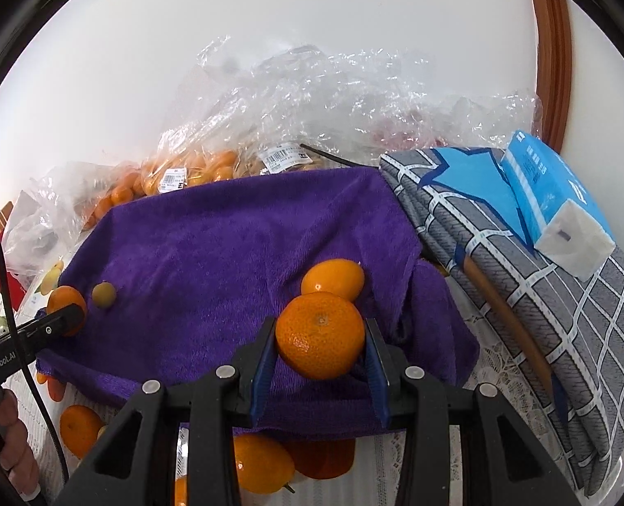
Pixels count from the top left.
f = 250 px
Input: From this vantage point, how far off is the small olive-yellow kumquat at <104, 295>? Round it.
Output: ~16 centimeters
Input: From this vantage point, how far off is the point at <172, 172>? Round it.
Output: ~31 centimeters
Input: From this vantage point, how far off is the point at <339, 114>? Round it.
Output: ~30 centimeters
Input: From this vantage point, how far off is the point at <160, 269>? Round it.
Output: ~20 centimeters
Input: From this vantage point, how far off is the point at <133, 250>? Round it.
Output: ~23 centimeters
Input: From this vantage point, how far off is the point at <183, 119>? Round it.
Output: ~32 centimeters
